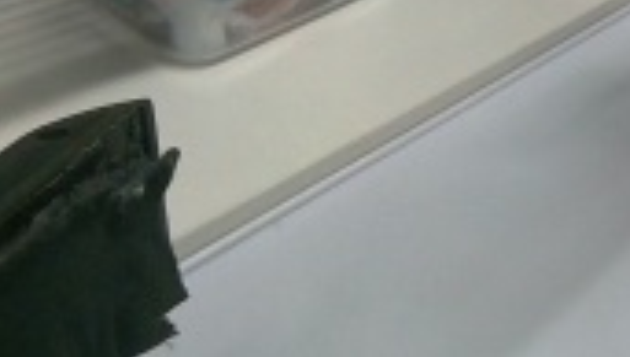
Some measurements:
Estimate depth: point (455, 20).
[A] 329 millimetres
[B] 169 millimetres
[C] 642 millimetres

A

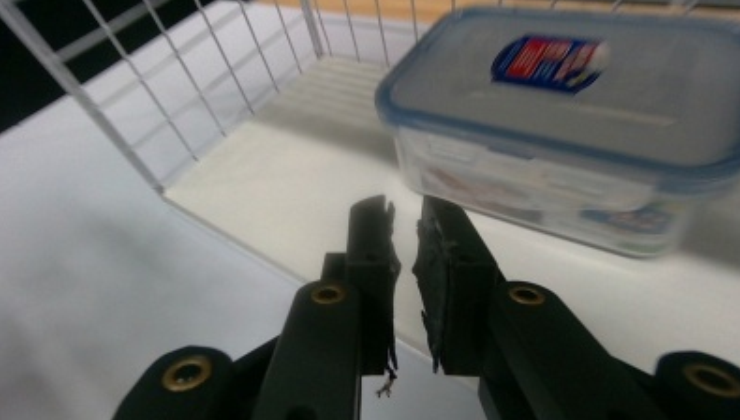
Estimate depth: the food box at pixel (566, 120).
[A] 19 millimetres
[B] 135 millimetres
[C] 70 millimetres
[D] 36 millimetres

B

